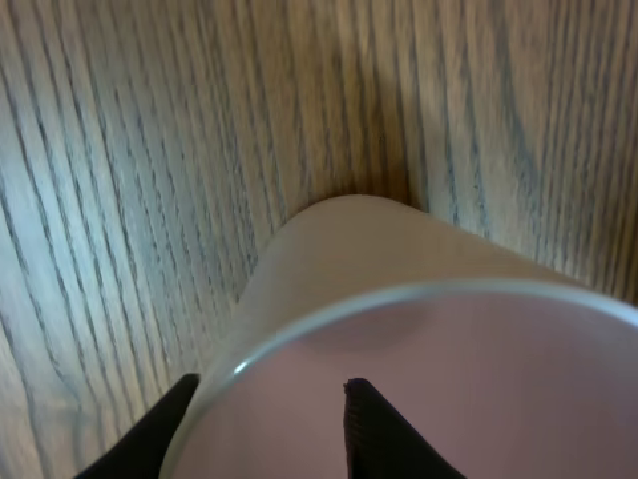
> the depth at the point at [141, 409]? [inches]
It's roughly 5.7 in from the lens.
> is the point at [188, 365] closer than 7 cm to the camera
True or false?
false
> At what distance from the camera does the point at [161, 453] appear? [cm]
The camera is 6.1 cm from the point at [161, 453].
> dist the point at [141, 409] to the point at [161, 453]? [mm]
It comes to 98 mm.
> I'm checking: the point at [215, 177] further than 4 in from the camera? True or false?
true
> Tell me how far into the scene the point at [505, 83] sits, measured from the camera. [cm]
12.1 cm from the camera.
